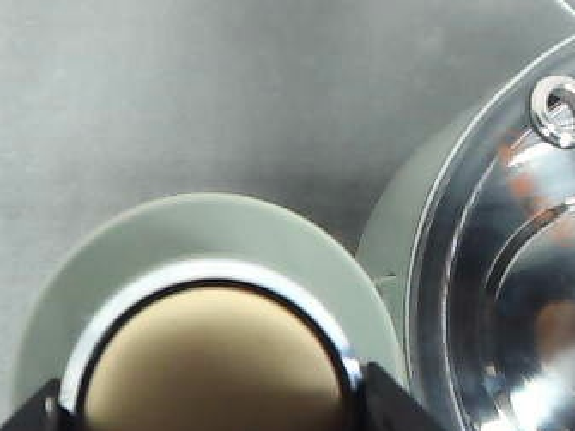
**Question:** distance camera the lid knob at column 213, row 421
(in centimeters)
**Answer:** 11.0 cm from the camera.

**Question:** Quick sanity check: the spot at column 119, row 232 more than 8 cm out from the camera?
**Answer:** yes

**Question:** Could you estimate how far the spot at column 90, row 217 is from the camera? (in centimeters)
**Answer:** Approximately 41.6 cm.

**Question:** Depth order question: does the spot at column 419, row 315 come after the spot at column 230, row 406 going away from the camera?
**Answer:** yes

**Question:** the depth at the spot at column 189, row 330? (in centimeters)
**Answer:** Maybe 11.1 cm.

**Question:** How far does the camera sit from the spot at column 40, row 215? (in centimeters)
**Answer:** 41.5 cm, roughly.

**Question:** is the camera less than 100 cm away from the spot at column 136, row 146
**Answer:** yes

